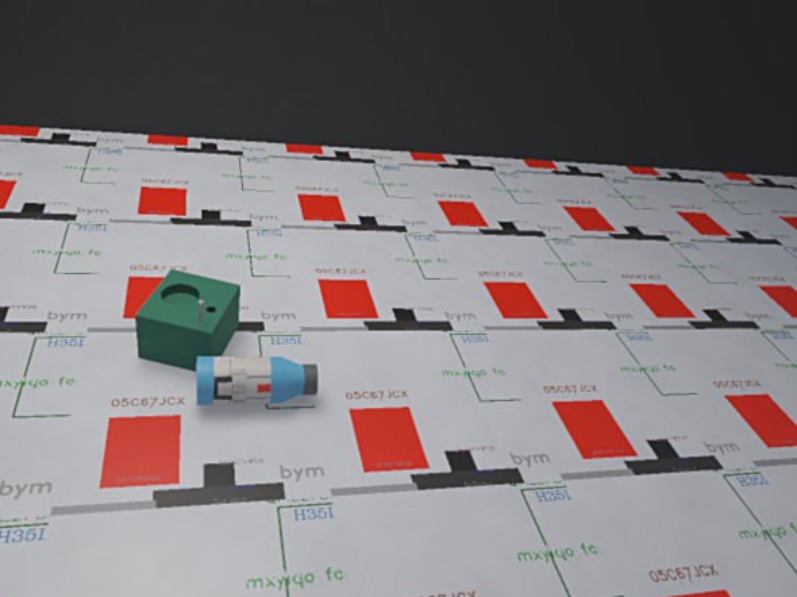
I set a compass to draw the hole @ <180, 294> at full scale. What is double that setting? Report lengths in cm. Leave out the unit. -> 4
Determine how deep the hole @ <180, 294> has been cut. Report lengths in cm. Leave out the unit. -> 1
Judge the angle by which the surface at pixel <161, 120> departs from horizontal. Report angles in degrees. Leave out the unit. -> 90
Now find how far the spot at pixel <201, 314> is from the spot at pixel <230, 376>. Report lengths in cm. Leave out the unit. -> 7
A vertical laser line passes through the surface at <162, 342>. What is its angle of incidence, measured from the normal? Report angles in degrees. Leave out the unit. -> 90
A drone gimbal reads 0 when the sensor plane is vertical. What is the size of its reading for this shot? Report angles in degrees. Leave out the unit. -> 35
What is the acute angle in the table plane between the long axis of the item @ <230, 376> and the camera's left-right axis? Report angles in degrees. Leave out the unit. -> 13
